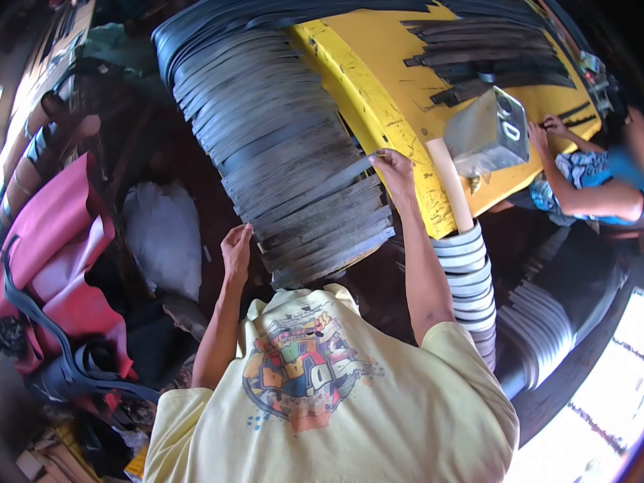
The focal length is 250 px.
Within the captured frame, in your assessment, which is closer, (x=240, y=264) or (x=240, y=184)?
(x=240, y=264)

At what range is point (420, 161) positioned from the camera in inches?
22.81

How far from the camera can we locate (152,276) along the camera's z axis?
1068 millimetres

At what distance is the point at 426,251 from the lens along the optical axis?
0.420m

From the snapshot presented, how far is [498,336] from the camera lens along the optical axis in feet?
2.680

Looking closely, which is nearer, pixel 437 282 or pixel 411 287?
pixel 437 282

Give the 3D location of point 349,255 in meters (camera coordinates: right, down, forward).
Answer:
(0.067, 0.033, 0.601)

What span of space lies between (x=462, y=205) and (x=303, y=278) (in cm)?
44.9

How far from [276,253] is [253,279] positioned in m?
0.783

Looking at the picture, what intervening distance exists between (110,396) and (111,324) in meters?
0.331

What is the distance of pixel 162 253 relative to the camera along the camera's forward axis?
109.6 centimetres

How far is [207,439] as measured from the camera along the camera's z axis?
0.167 meters

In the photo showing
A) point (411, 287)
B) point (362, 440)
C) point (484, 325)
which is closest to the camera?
point (362, 440)

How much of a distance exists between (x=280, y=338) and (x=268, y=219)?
29.7cm

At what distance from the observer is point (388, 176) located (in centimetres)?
46.4

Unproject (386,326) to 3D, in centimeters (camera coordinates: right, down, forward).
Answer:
(41.2, 52.3, 145.0)

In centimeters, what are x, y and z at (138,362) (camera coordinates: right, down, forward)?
(-56.5, 37.0, 54.1)

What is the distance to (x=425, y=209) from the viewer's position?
587 mm

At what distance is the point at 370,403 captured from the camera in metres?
0.200

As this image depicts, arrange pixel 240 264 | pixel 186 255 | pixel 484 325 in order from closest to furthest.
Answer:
pixel 240 264 < pixel 484 325 < pixel 186 255

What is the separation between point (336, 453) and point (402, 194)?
16.61 inches

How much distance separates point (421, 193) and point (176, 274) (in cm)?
119.2

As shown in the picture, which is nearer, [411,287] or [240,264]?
[411,287]
